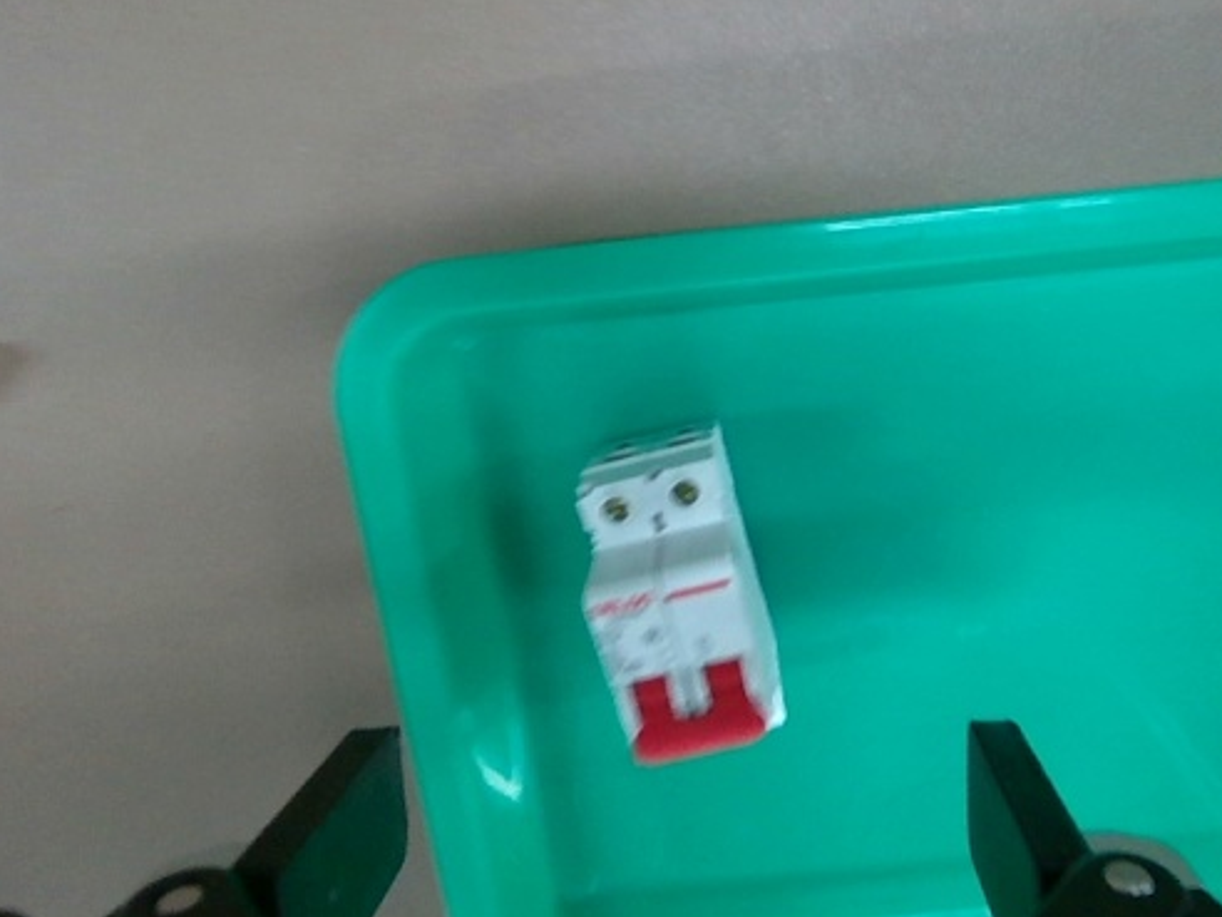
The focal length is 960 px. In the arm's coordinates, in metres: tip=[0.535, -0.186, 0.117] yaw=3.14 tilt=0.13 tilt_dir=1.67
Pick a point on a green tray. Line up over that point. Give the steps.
Green tray: at (1141, 538)
Spot straight below the gripper: (696, 572)
Error right in the picture ≈ 0.134 m
Error up in the picture ≈ -0.018 m, ignoring height (the point only appears above the landing spot because of the viewpoint)
Picture right, in the arm's axes = (cos(yaw), sin(yaw)) = (cos(3.14), sin(3.14)) = (-1.000, 0.002)
Picture up, in the arm's axes = (-sin(yaw), cos(yaw)) = (-0.002, -1.000)
Move = error right × picture right + error up × picture up = 0.134 × (-1.000, 0.002) + (-0.018) × (-0.002, -1.000) = (-0.134, 0.018) m
Target = tip + move = (0.535, -0.186) + (-0.134, 0.018) = (0.401, -0.168) m
Length of the move = √((-0.134)² + 0.018²) = 0.135 m
Lined up already (within 0.02 m)? 0.135 ≥ 0.02, so no
